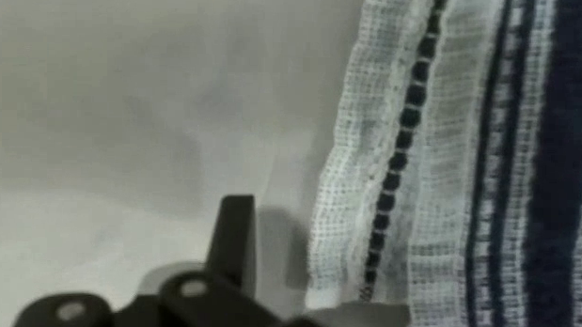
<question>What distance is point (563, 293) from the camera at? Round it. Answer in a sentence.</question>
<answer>The camera is 18 cm from point (563, 293).</answer>
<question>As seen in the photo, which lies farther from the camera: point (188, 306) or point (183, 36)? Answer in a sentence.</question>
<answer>Point (183, 36) is further.</answer>
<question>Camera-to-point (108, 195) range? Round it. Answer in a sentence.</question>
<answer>Its depth is about 17 cm.</answer>
